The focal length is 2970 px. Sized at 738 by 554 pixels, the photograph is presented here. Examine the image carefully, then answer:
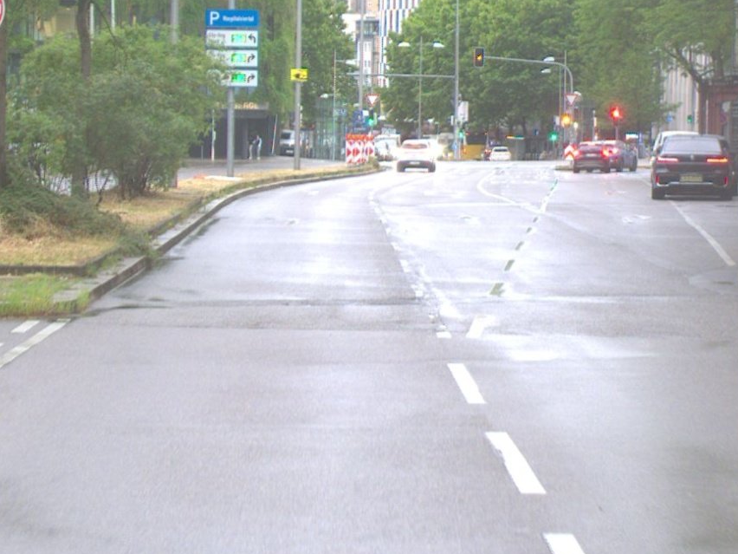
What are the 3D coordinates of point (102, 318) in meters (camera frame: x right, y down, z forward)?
(-2.37, 0.37, 26.46)

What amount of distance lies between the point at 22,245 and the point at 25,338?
1065 centimetres

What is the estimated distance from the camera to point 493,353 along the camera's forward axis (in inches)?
867

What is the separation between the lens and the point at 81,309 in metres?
27.6

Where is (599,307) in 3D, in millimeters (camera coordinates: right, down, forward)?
(2139, 278, 27554)

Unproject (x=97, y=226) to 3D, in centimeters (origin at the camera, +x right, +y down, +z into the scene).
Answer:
(-349, -64, 3806)

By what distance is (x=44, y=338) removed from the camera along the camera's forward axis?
23895mm

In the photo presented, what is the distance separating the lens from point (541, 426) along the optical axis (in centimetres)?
1685

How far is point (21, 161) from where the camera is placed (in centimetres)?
3873

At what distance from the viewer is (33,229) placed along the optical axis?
124 ft

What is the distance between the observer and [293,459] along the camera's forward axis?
585 inches

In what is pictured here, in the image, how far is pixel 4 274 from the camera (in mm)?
31012

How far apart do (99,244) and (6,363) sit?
45.8 ft

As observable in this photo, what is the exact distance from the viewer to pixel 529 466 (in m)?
14.8
